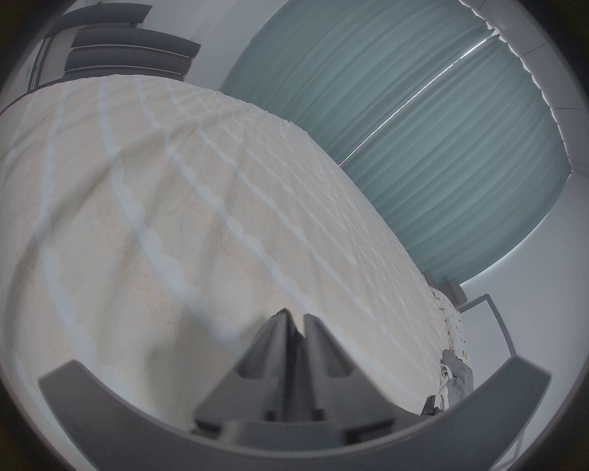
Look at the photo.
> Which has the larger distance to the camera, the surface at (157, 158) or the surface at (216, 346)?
The surface at (157, 158)
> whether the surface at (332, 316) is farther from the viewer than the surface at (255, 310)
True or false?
True
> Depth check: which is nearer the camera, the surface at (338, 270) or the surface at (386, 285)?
The surface at (338, 270)
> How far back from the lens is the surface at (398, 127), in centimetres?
92.4cm
